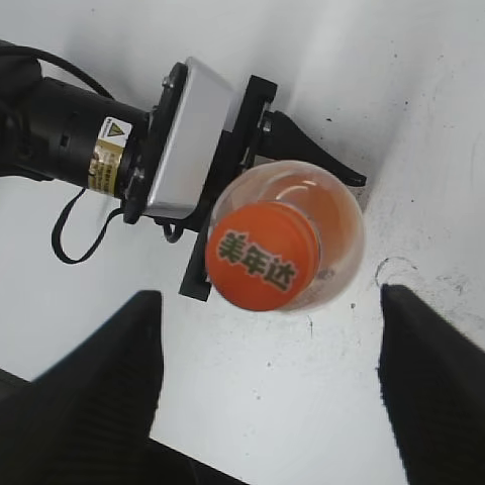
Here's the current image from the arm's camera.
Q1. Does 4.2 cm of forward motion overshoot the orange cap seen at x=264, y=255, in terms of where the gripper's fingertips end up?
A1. Yes.

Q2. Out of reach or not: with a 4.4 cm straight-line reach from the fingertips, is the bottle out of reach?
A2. No.

